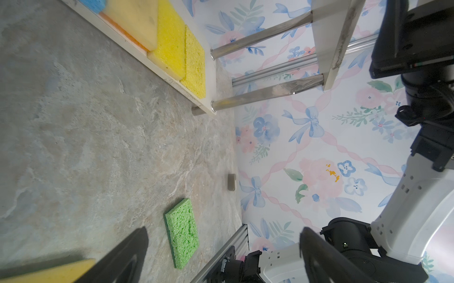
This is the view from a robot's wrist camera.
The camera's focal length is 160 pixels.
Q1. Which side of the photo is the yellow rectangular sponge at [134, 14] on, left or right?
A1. Left.

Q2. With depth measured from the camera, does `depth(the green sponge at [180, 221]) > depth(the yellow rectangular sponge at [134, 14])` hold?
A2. Yes.

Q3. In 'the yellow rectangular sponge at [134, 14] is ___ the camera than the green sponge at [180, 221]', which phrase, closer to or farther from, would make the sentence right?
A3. Closer to.

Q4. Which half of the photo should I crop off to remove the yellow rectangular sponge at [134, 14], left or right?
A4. Left.

